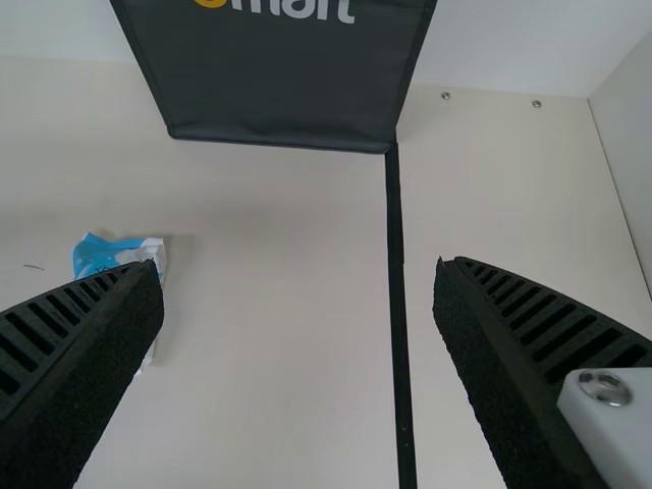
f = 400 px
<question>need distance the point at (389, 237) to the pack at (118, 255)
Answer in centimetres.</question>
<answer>30.2</answer>
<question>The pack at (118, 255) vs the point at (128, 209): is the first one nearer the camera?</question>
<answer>Yes</answer>
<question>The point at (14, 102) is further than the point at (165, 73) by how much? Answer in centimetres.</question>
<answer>10.1</answer>
